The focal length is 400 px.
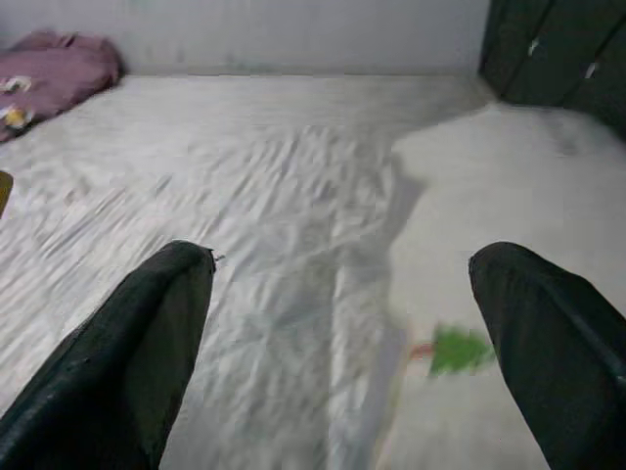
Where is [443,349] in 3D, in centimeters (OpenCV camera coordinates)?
(9.0, 8.2, 27.7)

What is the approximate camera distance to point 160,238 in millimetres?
609

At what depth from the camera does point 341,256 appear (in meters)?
0.566

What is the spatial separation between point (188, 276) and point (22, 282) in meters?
0.592

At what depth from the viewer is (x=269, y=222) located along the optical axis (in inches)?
25.00

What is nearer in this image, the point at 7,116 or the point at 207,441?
the point at 207,441

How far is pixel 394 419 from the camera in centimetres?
26.7

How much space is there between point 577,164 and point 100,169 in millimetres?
825

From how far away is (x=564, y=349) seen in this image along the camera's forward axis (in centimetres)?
6.9

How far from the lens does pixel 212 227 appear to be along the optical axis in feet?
2.065

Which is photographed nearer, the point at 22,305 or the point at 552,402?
the point at 552,402

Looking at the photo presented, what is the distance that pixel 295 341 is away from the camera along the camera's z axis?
1.460 feet

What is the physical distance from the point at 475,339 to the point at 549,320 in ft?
0.713

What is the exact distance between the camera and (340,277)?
0.530m

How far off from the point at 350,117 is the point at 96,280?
70.3 cm

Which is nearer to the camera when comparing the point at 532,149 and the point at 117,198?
the point at 532,149

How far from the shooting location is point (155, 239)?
608mm

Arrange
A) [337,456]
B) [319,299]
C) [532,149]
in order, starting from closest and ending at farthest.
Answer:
[337,456], [532,149], [319,299]

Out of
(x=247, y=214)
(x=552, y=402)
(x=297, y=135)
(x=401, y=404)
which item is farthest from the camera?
(x=297, y=135)

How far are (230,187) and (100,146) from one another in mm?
407

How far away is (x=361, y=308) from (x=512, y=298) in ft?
1.337

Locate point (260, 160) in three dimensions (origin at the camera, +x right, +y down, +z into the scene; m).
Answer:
(-0.112, -0.148, 0.824)

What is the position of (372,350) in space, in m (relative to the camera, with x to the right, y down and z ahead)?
(0.063, 0.130, 0.436)
